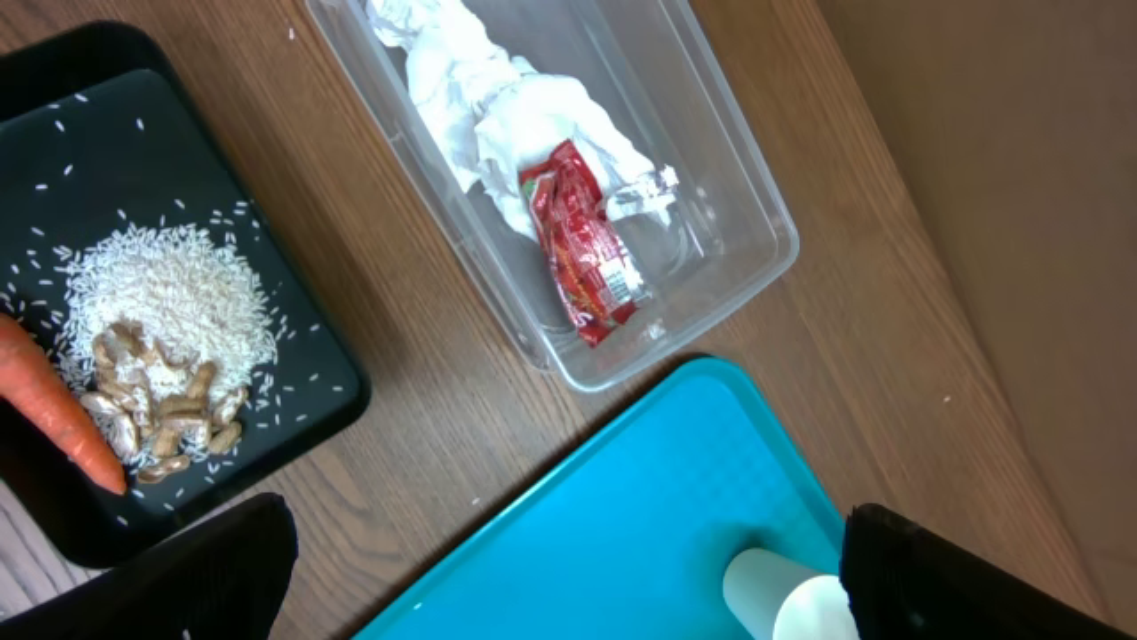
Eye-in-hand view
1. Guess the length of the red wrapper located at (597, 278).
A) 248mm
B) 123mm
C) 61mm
B
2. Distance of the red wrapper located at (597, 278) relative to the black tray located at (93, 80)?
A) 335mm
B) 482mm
A
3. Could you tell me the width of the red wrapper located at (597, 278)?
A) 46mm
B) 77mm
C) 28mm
A
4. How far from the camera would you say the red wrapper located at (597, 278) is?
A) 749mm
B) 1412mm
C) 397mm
C
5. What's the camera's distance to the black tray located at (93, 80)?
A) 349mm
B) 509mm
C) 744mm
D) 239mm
A
